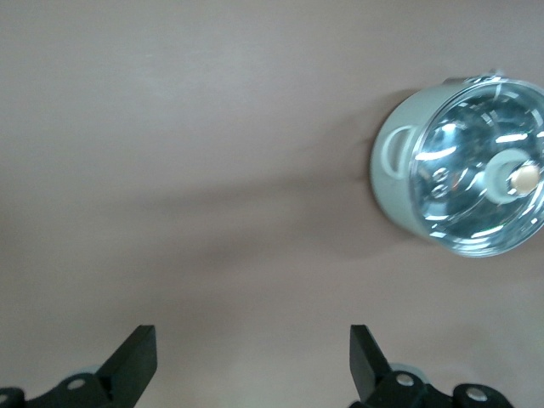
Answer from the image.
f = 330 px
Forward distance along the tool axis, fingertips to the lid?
28.8 cm
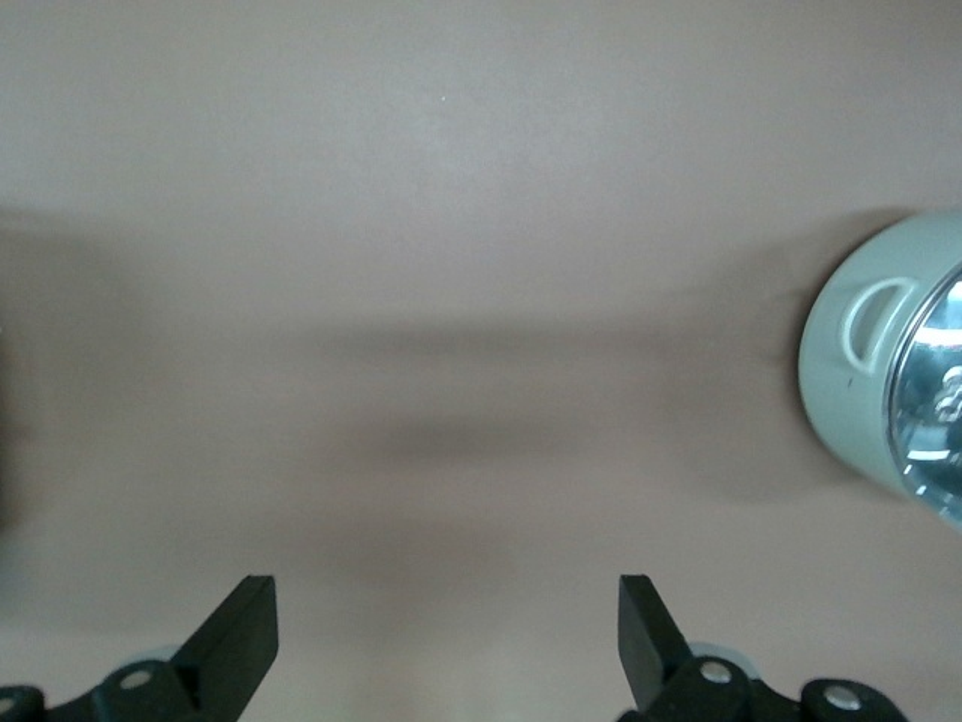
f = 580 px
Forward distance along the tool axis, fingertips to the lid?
25.3 cm
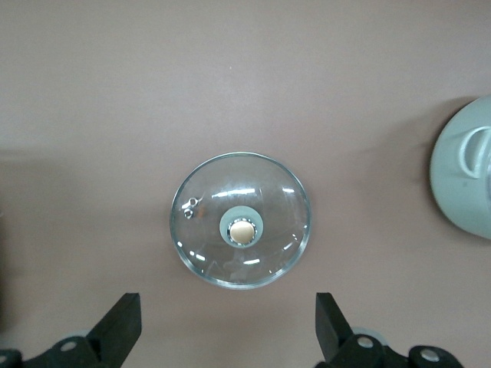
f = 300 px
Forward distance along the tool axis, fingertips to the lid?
29.6 cm
